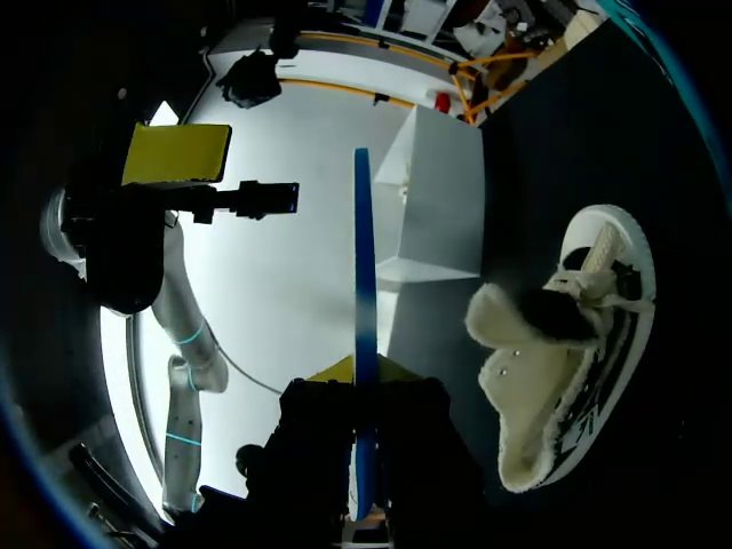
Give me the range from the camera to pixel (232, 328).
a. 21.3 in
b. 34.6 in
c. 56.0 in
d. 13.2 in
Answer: c. 56.0 in
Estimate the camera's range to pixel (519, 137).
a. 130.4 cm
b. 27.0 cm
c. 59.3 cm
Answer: b. 27.0 cm
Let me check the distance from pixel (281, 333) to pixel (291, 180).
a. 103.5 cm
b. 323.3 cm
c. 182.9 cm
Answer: a. 103.5 cm
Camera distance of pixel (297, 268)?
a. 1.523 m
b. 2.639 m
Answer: a. 1.523 m
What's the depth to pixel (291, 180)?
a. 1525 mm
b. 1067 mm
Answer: a. 1525 mm
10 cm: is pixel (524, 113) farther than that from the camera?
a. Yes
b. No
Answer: a. Yes
